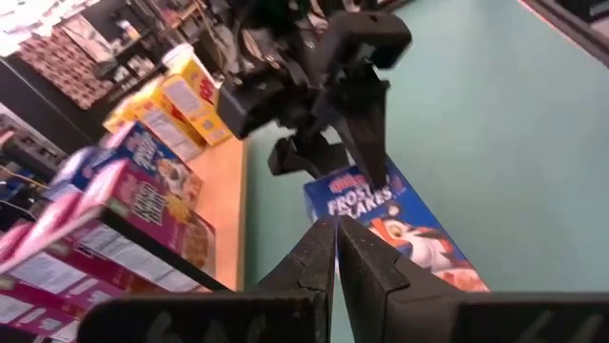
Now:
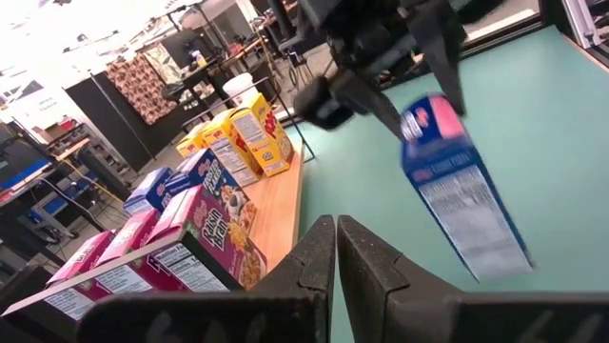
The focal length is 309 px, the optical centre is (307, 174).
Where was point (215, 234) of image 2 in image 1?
[150, 209]
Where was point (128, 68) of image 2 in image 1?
[47, 46]
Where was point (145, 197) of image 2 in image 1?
[70, 182]
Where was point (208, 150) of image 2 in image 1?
[138, 123]
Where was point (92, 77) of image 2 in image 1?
[3, 60]
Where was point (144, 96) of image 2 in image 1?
[72, 78]
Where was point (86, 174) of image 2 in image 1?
[17, 172]
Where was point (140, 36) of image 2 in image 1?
[54, 8]
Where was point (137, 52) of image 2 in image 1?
[55, 28]
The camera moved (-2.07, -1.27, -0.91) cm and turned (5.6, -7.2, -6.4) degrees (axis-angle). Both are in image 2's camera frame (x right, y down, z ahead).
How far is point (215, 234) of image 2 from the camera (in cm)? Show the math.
Match in image 1: (150, 209)
Lens distortion: small
With the camera's turn undone = (150, 209) rotated by (-5.6, 7.2, 6.4) degrees = (190, 222)
Parallax in x = 190 - 215 = -25 px
Pixels from centre = 190 - 307 = -117 px
Depth = (focal length · move right - pixels from centre · move ahead) / parallax = (309 · (-2.07) - (-117) · (-0.91)) / (-25) = (-639.63 - 106.47) / (-25) = -746.1 / (-25) = 29.8 cm
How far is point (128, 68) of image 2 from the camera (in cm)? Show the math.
Match in image 1: (47, 46)
Lens distortion: small
With the camera's turn undone = (47, 46) rotated by (-5.6, 7.2, 6.4) degrees = (127, 67)
Parallax in x = 127 - 128 = -1 px, too small to triangulate
Depth by eye ≈ 500.2 cm
